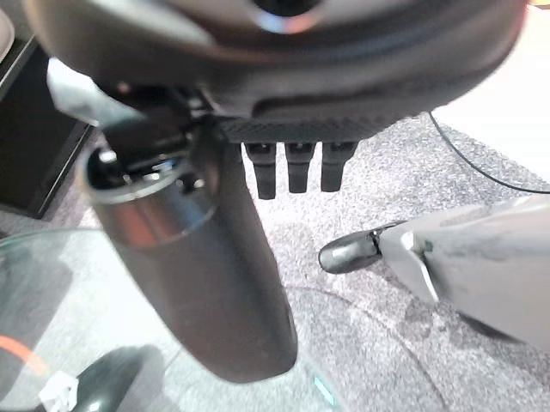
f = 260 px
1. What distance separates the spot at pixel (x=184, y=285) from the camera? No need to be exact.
7 centimeters
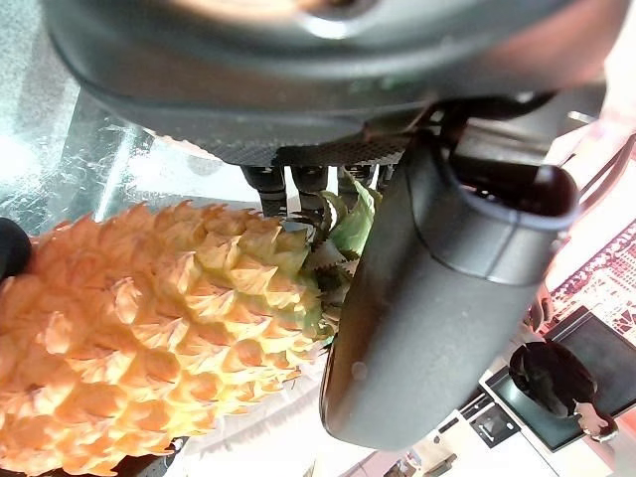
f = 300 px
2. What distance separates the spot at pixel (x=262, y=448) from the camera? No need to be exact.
65 centimeters
